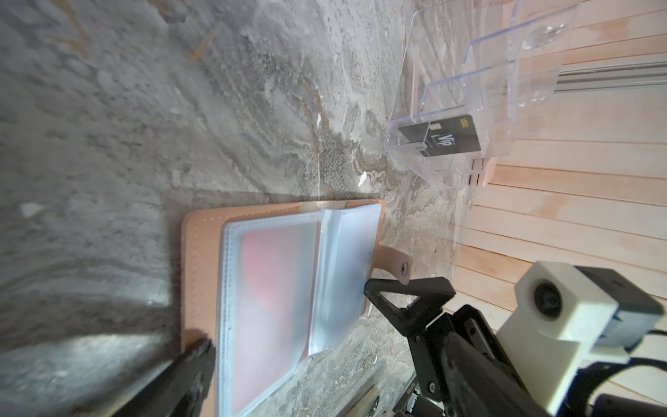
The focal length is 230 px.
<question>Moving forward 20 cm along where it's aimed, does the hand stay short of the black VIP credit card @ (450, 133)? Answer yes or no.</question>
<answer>no</answer>
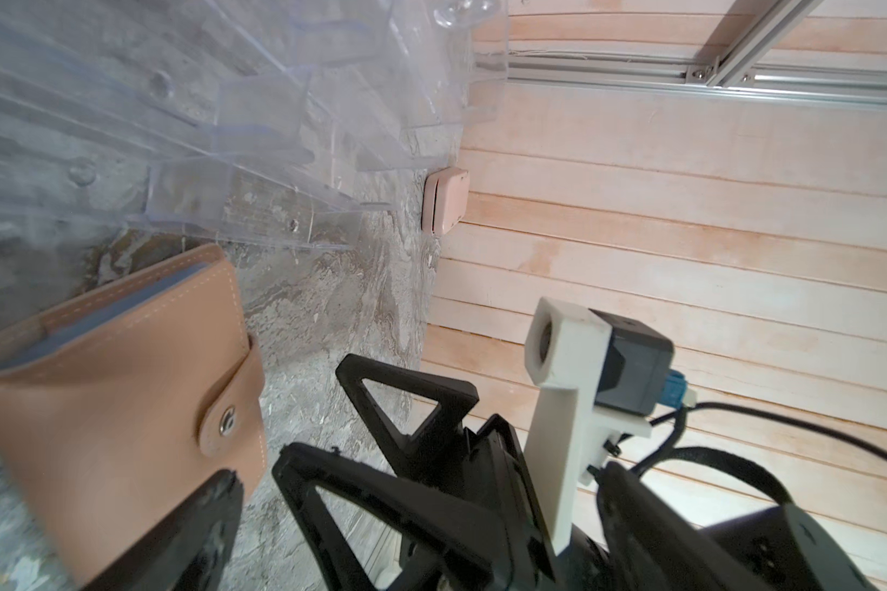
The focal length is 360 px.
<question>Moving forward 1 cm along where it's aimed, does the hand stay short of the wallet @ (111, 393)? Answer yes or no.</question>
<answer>yes</answer>
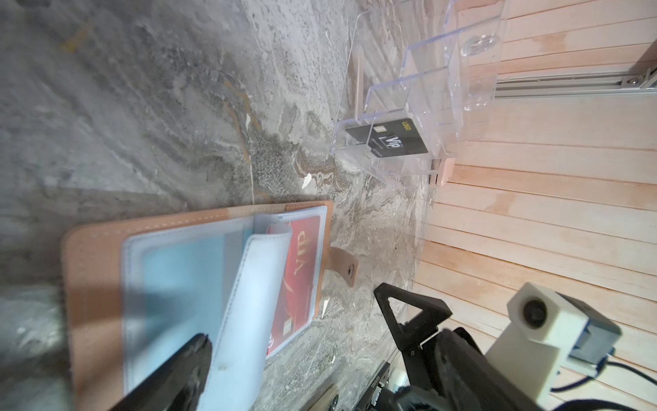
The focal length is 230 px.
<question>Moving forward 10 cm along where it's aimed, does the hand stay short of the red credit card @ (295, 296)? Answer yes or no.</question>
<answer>no</answer>
